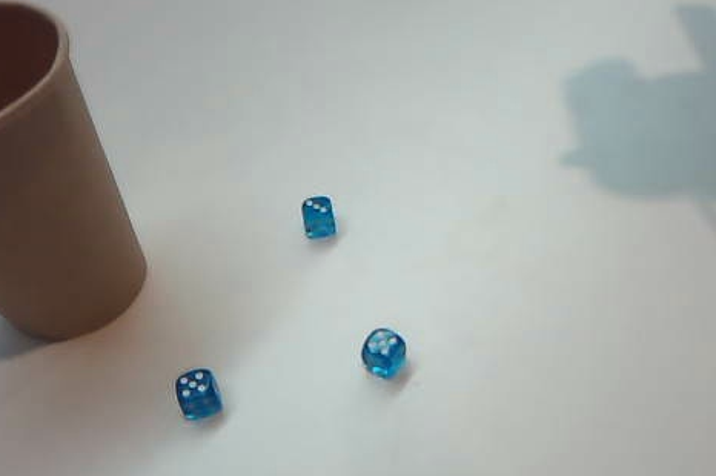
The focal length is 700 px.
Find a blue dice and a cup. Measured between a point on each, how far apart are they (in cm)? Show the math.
Blue dice: pixel (200, 398), depth ≈ 22.3 cm
Cup: pixel (16, 204), depth ≈ 20.1 cm
Gap across the image ≈ 7.4 cm
Depth gap = 22.3 - 20.1 = 2.2 cm
Distance = √(gap across the image² + depth gap²) = √(7.4² + 2.2²) = 7.7 cm
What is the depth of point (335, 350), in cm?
24.3
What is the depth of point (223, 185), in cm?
29.8
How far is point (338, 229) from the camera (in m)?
0.278
